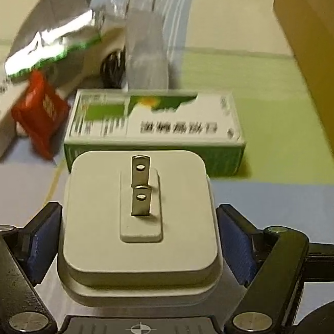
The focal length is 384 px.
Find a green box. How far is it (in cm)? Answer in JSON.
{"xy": [156, 134], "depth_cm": 24.4}
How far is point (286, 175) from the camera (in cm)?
25.4
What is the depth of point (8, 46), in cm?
39.8
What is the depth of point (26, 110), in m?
0.257
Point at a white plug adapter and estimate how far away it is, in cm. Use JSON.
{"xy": [138, 226], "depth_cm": 11.8}
